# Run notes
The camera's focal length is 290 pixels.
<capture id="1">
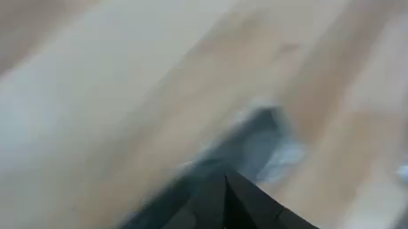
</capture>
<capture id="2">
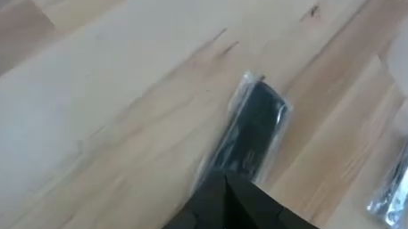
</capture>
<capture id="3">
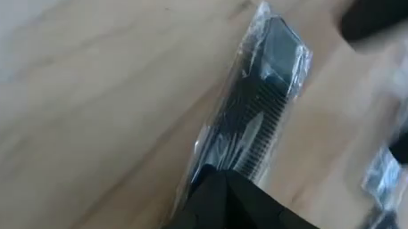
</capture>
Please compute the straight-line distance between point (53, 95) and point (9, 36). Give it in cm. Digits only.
1.9

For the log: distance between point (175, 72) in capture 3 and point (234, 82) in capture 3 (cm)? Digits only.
2.6

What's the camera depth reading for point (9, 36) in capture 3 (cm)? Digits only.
8.0

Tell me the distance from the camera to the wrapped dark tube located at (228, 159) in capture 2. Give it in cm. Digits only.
15.9

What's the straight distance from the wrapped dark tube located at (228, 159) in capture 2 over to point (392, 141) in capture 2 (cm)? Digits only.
14.0

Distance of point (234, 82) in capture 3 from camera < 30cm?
Yes

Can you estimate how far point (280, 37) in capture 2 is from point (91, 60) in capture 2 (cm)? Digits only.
11.9

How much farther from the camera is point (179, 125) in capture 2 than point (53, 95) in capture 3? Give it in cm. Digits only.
6.8

